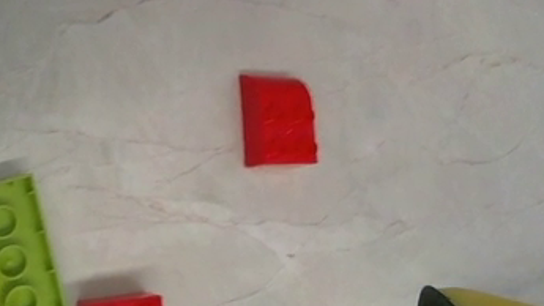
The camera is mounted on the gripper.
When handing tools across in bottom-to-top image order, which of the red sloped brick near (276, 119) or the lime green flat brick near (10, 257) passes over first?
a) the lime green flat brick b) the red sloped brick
a
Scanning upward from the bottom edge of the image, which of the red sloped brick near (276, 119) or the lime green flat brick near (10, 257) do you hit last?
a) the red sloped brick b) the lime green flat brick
a
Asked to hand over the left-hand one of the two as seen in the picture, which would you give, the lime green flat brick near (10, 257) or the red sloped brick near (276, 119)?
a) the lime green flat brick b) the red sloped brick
a
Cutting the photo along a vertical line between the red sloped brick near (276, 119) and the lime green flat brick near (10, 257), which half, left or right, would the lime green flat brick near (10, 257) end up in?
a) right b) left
b
